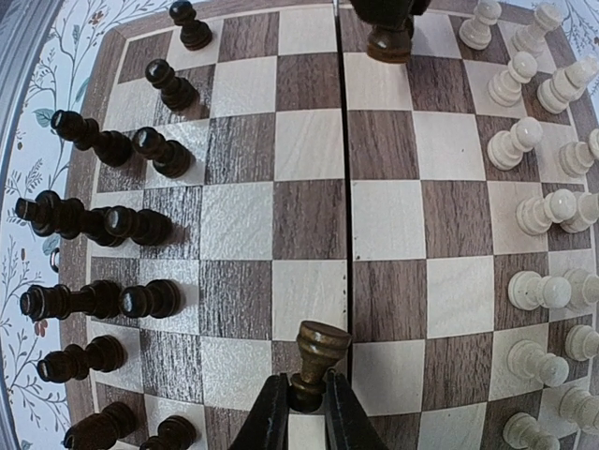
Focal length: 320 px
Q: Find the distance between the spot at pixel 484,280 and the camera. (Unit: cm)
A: Its depth is about 11.0 cm.
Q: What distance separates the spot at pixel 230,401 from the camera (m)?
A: 0.112 m from the camera.
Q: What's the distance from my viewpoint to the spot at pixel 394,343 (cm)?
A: 11.0 cm from the camera.
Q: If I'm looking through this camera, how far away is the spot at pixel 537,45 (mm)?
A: Looks like 114 mm.
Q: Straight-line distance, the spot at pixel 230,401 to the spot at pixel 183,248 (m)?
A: Roughly 0.065 m.
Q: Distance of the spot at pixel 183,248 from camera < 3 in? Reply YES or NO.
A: NO.
